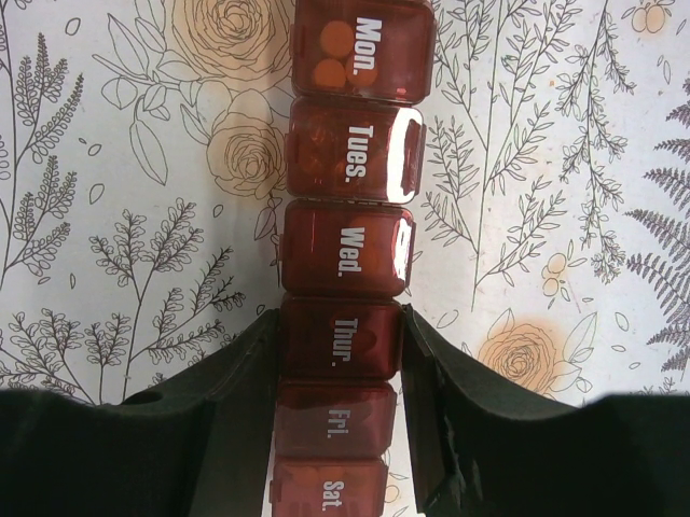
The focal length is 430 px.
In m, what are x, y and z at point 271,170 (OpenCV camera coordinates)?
(-0.025, -0.031, 0.143)

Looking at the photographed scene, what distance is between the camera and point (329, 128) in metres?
0.119

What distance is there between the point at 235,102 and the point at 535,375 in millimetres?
166

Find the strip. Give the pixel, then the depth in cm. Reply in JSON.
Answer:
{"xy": [346, 163], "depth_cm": 12.1}

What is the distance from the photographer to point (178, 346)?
14.6cm

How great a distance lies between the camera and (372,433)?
0.456 ft

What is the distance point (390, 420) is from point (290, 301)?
0.053m

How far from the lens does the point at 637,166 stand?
180 millimetres

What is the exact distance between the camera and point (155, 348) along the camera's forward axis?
0.474ft

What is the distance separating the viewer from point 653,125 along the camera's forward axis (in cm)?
17.8

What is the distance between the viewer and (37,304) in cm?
13.3

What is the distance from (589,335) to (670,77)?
115mm

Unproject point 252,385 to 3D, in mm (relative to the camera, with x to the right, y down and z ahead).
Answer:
(-21, 28, 95)

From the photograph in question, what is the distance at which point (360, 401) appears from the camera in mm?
136

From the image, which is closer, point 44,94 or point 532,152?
point 44,94

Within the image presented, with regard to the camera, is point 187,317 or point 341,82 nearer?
point 341,82

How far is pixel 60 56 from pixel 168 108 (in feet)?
0.103

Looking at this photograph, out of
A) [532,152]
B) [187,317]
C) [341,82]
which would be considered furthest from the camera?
[532,152]
